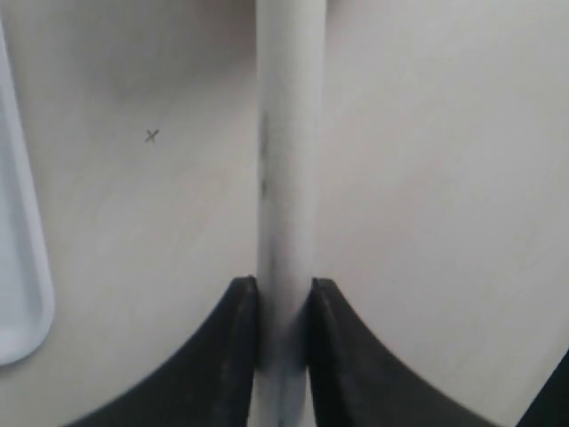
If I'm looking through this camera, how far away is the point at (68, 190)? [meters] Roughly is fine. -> 0.26
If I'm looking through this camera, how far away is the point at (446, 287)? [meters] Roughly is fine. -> 0.29
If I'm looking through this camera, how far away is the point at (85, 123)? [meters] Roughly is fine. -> 0.26
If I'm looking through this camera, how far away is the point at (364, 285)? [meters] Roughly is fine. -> 0.29
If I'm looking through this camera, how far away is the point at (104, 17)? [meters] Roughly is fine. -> 0.26
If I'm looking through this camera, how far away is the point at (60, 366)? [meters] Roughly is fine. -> 0.27
